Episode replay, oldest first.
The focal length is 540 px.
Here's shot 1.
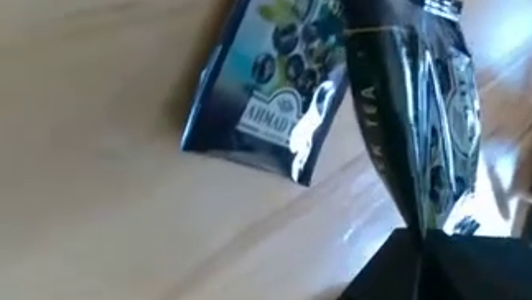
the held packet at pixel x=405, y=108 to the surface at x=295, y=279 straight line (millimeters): 125
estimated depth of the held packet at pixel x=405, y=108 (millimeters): 102
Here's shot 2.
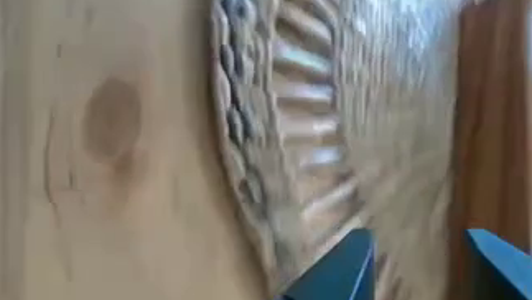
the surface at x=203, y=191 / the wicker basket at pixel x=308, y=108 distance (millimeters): 69
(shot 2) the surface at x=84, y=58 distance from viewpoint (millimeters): 173
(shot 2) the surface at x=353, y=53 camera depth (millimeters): 268
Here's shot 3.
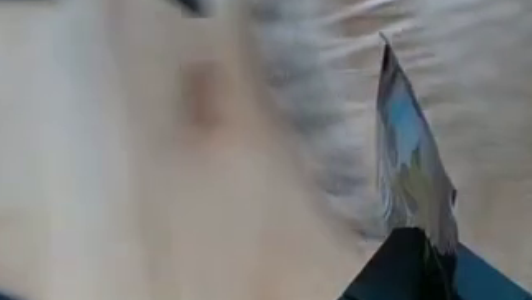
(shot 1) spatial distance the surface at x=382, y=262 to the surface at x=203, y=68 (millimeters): 73
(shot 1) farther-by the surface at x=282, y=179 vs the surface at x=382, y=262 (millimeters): 96
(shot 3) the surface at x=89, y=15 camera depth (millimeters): 255
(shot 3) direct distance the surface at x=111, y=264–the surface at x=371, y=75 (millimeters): 136
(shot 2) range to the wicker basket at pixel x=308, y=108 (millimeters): 232
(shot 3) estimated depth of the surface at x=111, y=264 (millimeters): 239
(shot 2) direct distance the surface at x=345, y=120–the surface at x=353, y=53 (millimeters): 42
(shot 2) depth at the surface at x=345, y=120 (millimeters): 246
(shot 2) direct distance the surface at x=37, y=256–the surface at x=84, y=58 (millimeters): 60
